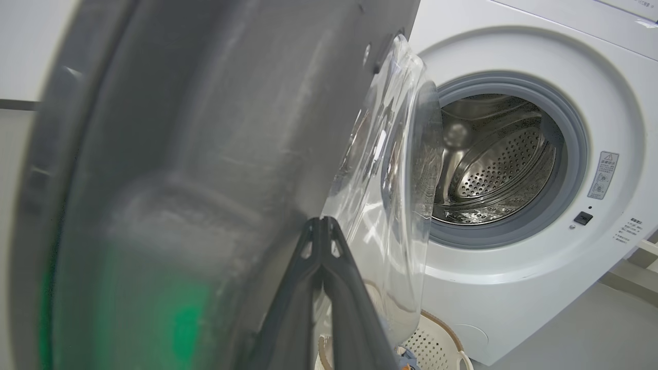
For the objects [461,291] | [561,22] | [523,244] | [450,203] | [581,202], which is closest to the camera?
[561,22]

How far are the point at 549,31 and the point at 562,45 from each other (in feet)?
0.085

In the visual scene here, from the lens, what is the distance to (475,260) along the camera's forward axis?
0.504 m

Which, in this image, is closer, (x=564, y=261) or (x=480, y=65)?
(x=480, y=65)

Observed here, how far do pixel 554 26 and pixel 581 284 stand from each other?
43.6cm

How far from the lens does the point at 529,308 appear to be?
1.594 feet

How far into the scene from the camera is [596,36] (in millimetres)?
308

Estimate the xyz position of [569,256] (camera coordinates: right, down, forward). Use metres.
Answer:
(0.424, 0.132, 0.426)

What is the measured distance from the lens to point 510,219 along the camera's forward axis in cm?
47.3

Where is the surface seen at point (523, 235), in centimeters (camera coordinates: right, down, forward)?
(35.5, 9.9, 44.9)

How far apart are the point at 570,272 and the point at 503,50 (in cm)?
40.1

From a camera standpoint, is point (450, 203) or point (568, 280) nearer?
point (568, 280)

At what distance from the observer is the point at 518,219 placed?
1.513 ft

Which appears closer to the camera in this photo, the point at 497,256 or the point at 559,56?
the point at 559,56

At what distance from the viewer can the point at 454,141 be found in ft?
2.297

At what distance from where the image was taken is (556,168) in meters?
0.404

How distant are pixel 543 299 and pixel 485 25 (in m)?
0.500

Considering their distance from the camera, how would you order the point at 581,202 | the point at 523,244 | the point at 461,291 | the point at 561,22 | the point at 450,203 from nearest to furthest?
the point at 561,22 < the point at 581,202 < the point at 523,244 < the point at 461,291 < the point at 450,203

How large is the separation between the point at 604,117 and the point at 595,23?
130 millimetres

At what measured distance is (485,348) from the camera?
56.6cm

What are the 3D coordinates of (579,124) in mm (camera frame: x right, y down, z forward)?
(368, -82, 353)

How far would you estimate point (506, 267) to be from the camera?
1.591 ft

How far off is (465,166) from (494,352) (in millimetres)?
463
